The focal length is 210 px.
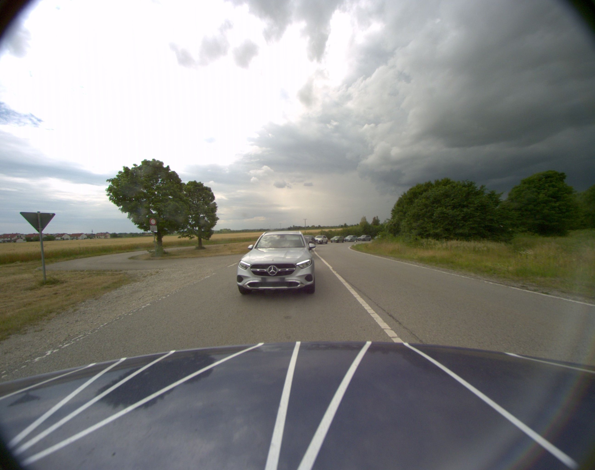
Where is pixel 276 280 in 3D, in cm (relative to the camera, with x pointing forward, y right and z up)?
(461, -50, -95)

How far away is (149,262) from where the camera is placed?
15383 mm

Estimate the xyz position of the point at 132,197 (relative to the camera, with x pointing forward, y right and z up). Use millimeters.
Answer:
(16047, -12801, 3034)

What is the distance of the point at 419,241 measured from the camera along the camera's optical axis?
18.4m

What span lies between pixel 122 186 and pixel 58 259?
10483 millimetres

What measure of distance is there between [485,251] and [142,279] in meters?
19.8

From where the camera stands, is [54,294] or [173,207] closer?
[54,294]

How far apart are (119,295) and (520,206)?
48595 millimetres

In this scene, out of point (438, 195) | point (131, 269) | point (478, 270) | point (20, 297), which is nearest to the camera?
point (20, 297)

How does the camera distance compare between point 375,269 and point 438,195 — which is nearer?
point 375,269

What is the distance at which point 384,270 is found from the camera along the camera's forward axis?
30.6 ft

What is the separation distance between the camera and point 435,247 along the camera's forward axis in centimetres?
1605

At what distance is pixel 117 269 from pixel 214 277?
27.2 ft

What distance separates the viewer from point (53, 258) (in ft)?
64.4

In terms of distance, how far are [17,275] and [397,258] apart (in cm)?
2199

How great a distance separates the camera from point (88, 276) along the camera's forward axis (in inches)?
409

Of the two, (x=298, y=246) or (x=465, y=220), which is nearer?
(x=298, y=246)

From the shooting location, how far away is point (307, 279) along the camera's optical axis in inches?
182

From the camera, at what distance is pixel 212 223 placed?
24.0 m

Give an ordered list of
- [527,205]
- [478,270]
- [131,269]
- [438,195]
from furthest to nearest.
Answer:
[527,205] → [438,195] → [131,269] → [478,270]

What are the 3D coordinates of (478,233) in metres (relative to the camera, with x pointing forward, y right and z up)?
(19.17, 16.52, 0.37)

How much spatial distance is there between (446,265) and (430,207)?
42.3 ft

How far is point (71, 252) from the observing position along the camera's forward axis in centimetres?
2130
